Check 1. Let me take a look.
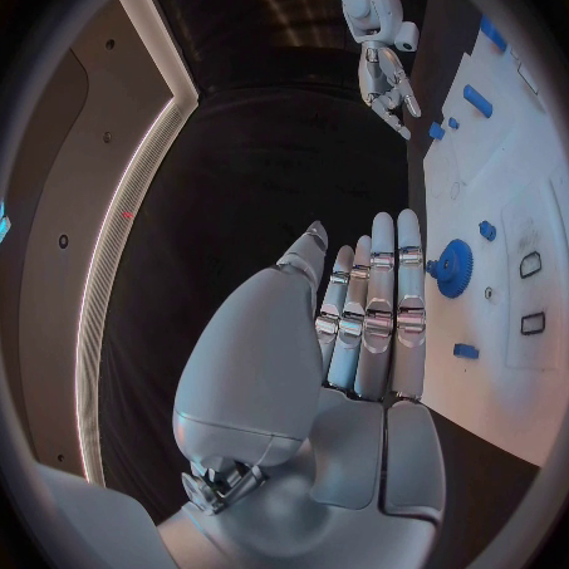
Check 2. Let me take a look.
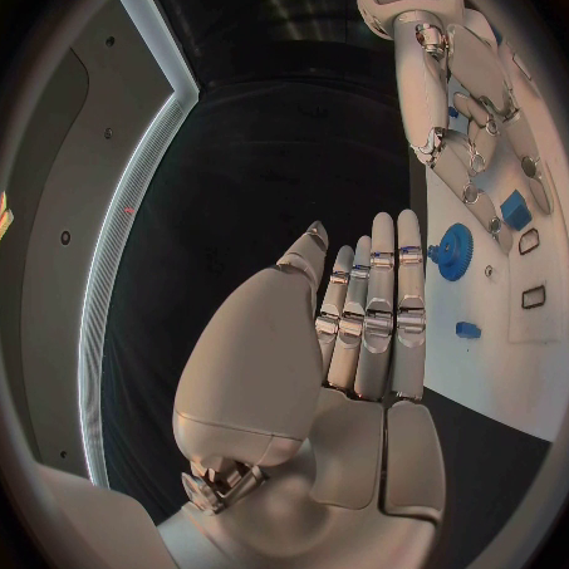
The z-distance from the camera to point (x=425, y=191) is 0.245 m.
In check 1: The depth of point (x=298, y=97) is 0.892 m.
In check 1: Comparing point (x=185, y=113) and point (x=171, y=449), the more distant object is point (x=185, y=113).
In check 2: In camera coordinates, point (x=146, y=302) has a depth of 0.826 m.
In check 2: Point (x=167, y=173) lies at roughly 1.123 m from the camera.
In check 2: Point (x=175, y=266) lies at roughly 0.797 m from the camera.
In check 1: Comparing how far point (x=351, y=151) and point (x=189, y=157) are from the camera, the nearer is point (x=351, y=151).
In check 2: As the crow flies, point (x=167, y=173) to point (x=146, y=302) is 0.882 m.
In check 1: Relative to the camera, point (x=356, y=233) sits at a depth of 0.577 m.
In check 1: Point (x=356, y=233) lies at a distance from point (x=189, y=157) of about 1.305 m.
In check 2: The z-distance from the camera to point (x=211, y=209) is 0.807 m.
